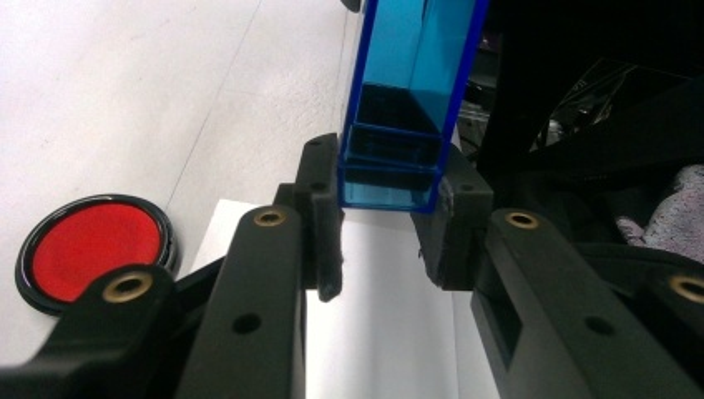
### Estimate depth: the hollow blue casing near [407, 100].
Around 3.6 inches.

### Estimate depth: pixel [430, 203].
Around 3.6 inches.

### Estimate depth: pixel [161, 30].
Around 12.5 inches.

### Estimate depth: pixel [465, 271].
Around 3.5 inches.

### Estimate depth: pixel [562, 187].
Around 12.8 inches.

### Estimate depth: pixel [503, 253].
Around 2.8 inches.

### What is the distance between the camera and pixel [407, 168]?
It's about 3.6 inches away.

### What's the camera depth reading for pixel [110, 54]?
The depth is 11.3 inches.

